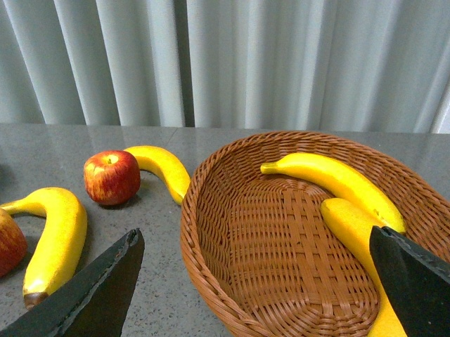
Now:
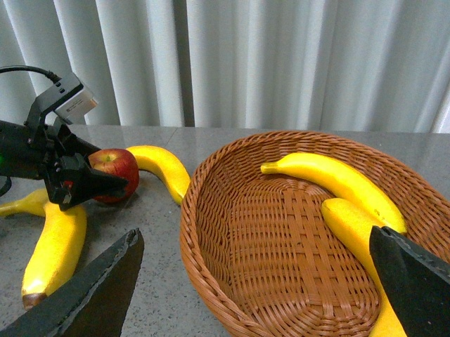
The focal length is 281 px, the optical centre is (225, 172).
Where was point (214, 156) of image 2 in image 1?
[214, 157]
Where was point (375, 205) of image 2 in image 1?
[374, 205]
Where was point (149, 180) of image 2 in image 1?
[149, 181]
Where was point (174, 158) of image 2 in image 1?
[174, 158]
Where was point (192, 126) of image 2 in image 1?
[192, 126]
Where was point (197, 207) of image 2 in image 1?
[197, 207]
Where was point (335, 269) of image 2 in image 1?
[334, 269]
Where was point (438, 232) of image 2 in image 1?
[437, 232]
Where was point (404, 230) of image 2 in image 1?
[403, 230]
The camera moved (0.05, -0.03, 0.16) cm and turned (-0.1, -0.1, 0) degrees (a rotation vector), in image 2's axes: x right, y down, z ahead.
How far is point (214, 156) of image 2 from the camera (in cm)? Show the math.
Match in image 1: (214, 157)
Lens distortion: small
With the camera's turn undone = (214, 157) rotated by (0.1, 0.1, 0) degrees = (214, 157)
Parallax in y = 157 - 156 = 1 px, too small to triangulate
Estimated depth: about 36.3 cm
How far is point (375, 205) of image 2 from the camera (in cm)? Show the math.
Match in image 1: (374, 205)
Lens distortion: small
With the camera's turn undone = (374, 205) rotated by (0.1, 0.1, 0) degrees = (375, 205)
Parallax in x = 375 - 375 = 0 px, too small to triangulate
Estimated depth: about 30.3 cm
